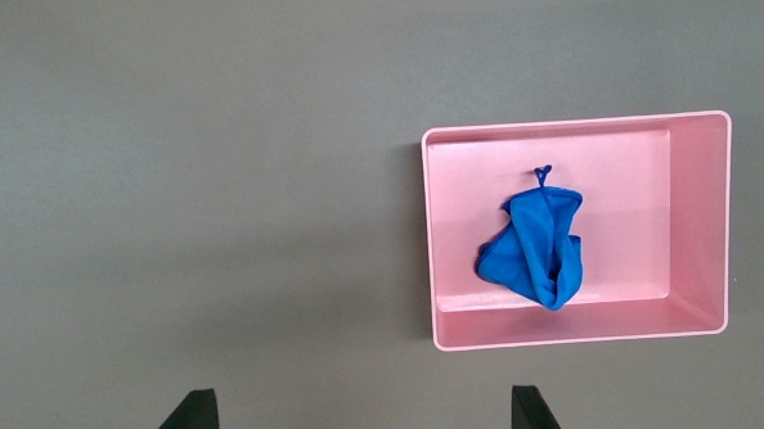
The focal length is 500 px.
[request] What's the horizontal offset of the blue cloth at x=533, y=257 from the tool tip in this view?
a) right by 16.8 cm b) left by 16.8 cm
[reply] a
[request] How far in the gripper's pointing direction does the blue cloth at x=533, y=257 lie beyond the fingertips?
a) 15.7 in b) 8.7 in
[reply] a
